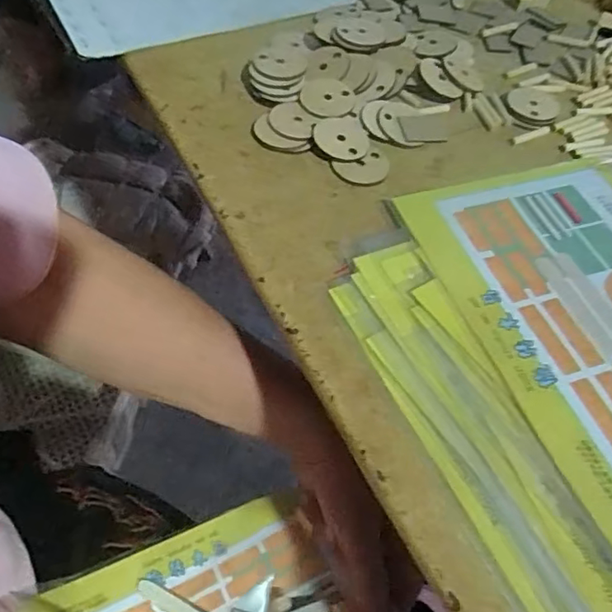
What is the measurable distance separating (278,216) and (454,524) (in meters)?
0.18

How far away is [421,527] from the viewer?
0.22 meters

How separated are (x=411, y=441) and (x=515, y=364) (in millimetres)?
61

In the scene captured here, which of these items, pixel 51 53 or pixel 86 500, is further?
pixel 51 53

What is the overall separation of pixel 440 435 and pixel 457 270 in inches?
3.45

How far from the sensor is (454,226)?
300 mm

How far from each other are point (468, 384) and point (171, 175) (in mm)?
868

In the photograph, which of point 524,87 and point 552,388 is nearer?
point 552,388

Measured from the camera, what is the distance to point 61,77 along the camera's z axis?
4.774ft

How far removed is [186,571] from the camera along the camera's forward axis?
365 mm

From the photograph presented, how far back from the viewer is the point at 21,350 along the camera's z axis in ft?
3.34

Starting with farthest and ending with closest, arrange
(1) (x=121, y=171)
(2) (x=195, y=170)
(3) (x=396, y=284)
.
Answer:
(1) (x=121, y=171)
(2) (x=195, y=170)
(3) (x=396, y=284)

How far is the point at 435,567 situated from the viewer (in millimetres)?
211

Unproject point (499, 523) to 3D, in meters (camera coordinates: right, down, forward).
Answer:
(0.075, 0.084, 0.219)

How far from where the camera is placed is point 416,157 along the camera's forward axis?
34.3 cm

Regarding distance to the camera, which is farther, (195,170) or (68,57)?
(68,57)

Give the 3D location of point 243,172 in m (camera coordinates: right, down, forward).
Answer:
(-0.036, -0.077, 0.326)

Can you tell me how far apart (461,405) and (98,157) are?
94.1 cm

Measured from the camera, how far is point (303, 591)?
14.45 inches

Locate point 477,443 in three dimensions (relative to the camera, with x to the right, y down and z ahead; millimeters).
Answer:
(72, 57, 236)

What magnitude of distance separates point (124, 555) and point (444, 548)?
224mm

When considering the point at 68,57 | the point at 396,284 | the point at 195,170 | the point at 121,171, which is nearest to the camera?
the point at 396,284

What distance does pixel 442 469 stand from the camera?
0.759ft
